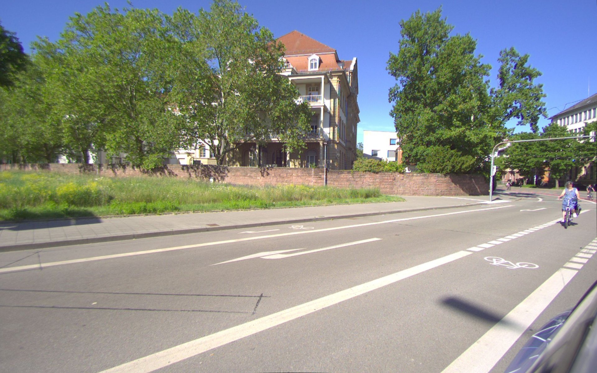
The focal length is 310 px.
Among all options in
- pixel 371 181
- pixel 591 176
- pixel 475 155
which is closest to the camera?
pixel 371 181

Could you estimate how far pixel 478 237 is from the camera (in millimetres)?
8869

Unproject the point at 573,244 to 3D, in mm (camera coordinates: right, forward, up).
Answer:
(7166, 7915, -1509)

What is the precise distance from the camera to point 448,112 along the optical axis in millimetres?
33961

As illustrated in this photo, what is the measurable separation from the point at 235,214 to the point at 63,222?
5337 mm

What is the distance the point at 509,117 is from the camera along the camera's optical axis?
32.2 meters

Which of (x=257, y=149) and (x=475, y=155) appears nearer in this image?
(x=475, y=155)

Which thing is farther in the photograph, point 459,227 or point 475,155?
point 475,155

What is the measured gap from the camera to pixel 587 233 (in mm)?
9682

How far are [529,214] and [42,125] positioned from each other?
45.7 meters

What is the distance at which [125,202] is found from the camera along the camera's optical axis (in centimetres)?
1105

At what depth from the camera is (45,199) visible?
10.5m

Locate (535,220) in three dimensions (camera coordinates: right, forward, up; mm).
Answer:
(10282, 13177, -1532)

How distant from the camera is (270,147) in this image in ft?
146

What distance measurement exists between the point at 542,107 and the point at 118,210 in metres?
35.7

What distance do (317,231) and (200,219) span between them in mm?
4036

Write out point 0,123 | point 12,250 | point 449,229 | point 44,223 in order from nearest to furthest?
point 12,250, point 44,223, point 449,229, point 0,123

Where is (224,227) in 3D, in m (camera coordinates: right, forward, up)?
(-2.18, 9.70, -1.33)

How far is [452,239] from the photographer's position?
833 centimetres

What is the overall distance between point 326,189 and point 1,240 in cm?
1591

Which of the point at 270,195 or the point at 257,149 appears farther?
the point at 257,149

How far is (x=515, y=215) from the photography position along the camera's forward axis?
15.0 meters

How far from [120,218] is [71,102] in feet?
92.8
